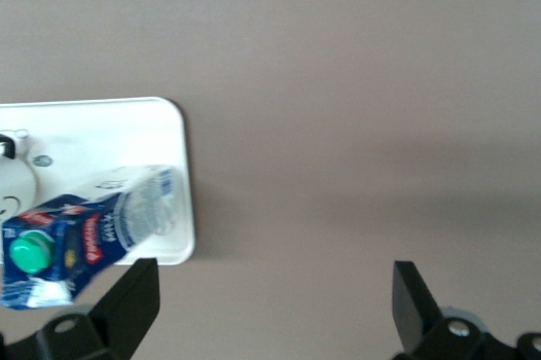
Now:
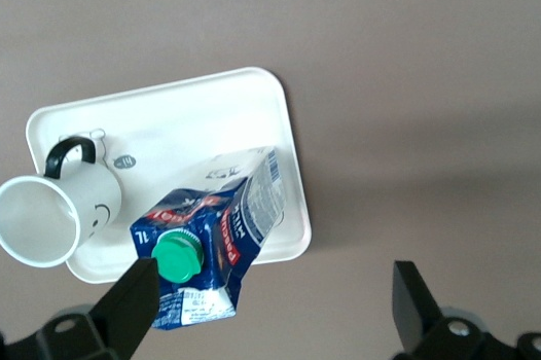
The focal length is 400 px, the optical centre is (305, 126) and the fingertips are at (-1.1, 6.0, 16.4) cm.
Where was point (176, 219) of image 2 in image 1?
[44, 221]
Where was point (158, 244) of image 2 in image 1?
[16, 240]
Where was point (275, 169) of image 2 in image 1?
[167, 185]
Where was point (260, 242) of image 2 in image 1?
[129, 247]
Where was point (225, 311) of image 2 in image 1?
[63, 300]
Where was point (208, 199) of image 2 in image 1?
[75, 207]
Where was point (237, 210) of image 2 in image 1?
[108, 218]
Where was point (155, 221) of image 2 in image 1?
[24, 221]
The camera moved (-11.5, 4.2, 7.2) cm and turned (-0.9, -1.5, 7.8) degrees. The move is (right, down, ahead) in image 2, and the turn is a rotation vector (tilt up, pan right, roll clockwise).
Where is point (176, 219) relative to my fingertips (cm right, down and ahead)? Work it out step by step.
Match in image 1: (44, 221)
Lens distortion: small
Without the rotation = (44, 221) rotated by (0.9, 1.5, -7.8) degrees = (74, 246)
Parallax in x = 74 − 176 = -102 px
Pixels from centre = 74 − 305 = -231 px
Depth = (focal length × move right − pixels from centre × move ahead) ÷ parallax = (400 × (-11.5) − (-231) × 7.2) ÷ (-102) = (-4600 − (-1663.2)) ÷ (-102) = -2936.8 ÷ (-102) = 28.8 cm
Right of the camera ≈ -9.4 cm
Down from the camera ≈ 6.8 cm
From the fingertips = (right, down, depth) − fingertips = (-9.4, 6.8, 28.8) − (-1.1, 6.0, 16.4) = (-8.3, 0.8, 12.4) cm
Would closing now pinch that exact spot? no
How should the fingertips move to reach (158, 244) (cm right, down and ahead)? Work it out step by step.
Match in image 1: (16, 240)
Lens distortion: small
Without the rotation = (16, 240) rotated by (0.9, 1.5, -7.8) degrees = (50, 268)
Parallax in x = 50 − 158 = -108 px
Pixels from centre = 50 − 305 = -255 px
Depth = (focal length × move right − pixels from centre × move ahead) ÷ parallax = (400 × (-11.5) − (-255) × 7.2) ÷ (-108) = (-4600 − (-1836)) ÷ (-108) = -2764 ÷ (-108) = 25.6 cm
Right of the camera = (x − centre x) × depth ÷ focal length = (158 − 305) × 25.6 ÷ 400 = -9.4 cm
Down from the camera = (y − centre y) × depth ÷ focal length = (244 − 126) × 25.6 ÷ 400 = 7.6 cm
From the fingertips = (right, down, depth) − fingertips = (-9.4, 7.6, 25.6) − (-1.1, 6.0, 16.4) = (-8.3, 1.6, 9.2) cm
Would closing now pinch that exact spot? no
